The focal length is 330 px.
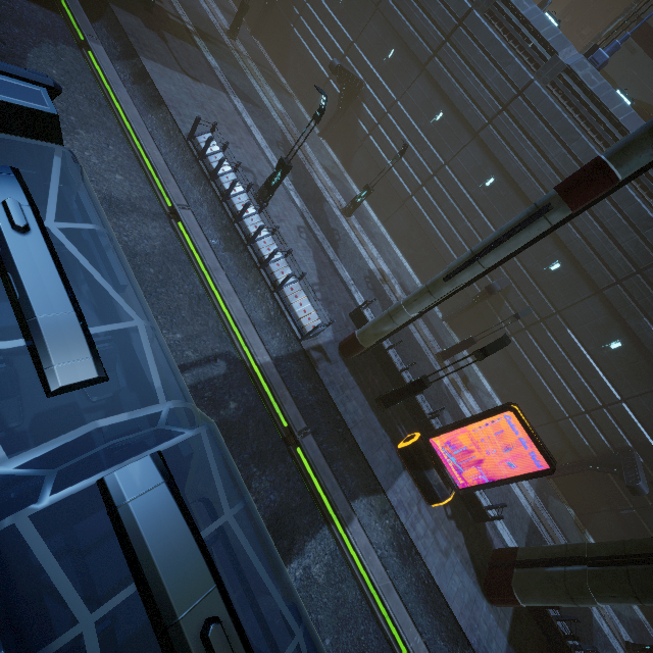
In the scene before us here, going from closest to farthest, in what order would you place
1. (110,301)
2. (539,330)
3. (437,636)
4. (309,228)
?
(110,301)
(437,636)
(309,228)
(539,330)

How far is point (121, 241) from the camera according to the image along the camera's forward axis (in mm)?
11406

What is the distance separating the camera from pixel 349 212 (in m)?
21.6

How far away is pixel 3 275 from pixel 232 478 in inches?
309

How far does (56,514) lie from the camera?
4730mm

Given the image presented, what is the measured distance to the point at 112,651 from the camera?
3.43m

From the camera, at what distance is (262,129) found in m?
20.7

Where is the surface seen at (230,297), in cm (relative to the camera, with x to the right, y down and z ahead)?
(-363, -109, 1228)

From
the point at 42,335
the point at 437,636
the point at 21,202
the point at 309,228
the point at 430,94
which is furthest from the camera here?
the point at 430,94

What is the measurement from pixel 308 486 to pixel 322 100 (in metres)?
14.4

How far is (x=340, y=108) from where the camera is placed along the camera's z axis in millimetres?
25250

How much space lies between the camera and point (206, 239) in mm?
13055

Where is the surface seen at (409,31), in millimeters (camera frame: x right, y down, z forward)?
(5547, -19705, 21781)

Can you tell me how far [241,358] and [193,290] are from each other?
3.17 metres

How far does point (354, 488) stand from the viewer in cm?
1193

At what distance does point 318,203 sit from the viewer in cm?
2036

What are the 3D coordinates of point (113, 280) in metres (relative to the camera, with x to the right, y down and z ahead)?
(-3.41, -0.74, 5.23)

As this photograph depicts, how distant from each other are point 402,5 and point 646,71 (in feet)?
60.1

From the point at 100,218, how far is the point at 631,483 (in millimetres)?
26419

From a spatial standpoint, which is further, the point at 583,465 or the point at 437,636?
the point at 583,465

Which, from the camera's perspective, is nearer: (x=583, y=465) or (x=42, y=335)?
(x=42, y=335)

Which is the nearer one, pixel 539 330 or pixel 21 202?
pixel 21 202

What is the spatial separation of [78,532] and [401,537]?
10642 mm
